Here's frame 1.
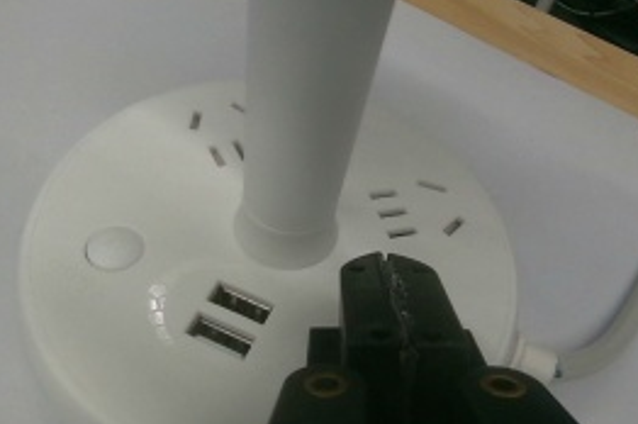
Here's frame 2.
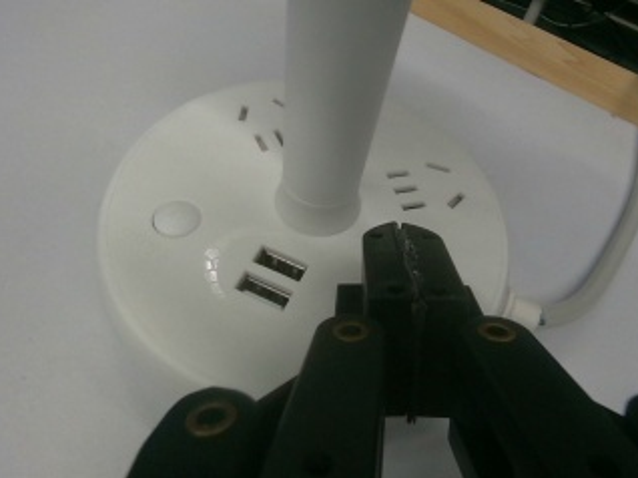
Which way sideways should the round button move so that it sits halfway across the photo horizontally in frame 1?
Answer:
Right.
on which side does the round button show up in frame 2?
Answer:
Left.
